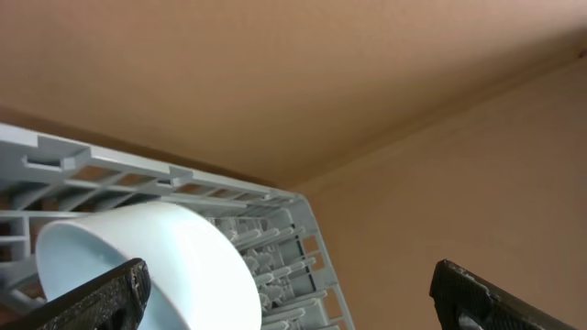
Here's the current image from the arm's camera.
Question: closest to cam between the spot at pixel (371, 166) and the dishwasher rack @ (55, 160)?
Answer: dishwasher rack @ (55, 160)

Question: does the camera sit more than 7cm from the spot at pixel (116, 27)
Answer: Yes.

